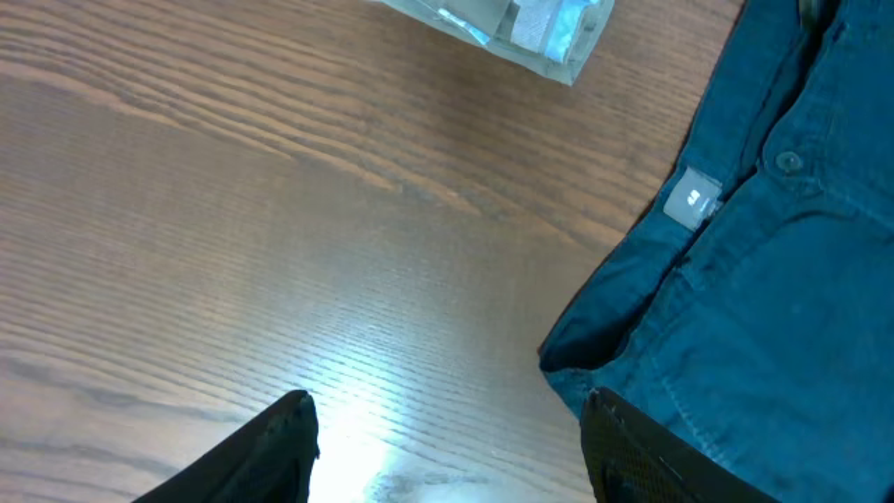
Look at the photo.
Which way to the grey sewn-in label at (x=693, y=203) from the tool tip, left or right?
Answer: right
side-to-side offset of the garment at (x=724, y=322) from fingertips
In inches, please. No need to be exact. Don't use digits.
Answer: right by eight inches
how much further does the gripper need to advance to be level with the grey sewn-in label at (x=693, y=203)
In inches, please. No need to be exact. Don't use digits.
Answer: nine inches
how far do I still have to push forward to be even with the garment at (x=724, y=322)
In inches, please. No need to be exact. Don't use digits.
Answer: eight inches
